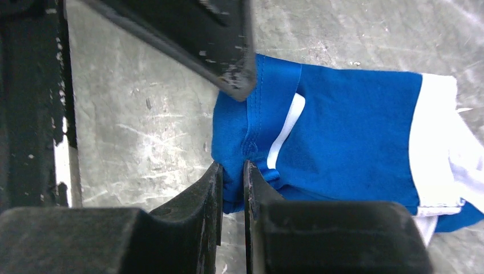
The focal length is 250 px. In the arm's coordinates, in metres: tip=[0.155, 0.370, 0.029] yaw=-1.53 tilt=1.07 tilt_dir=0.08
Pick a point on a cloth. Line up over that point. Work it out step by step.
Cloth: at (350, 134)
Spot straight below the gripper: (236, 166)
Gap right in the image ≈ 0.073 m
Gap up in the image ≈ 0.022 m
Image right, in the arm's axes = (cos(yaw), sin(yaw)) = (cos(-1.53), sin(-1.53)) = (0.041, -0.999)
Image up, in the arm's axes = (-sin(yaw), cos(yaw)) = (0.999, 0.041)
Move = gap right × image right + gap up × image up = 0.073 × (0.041, -0.999) + 0.022 × (0.999, 0.041) = (0.025, -0.072) m
New position = tip + move = (0.155, 0.370) + (0.025, -0.072) = (0.180, 0.298) m
Distance to move = √(0.025² + (-0.072)²) = 0.076 m
Already lined up (within 0.02 m)? 0.076 ≥ 0.02, so no
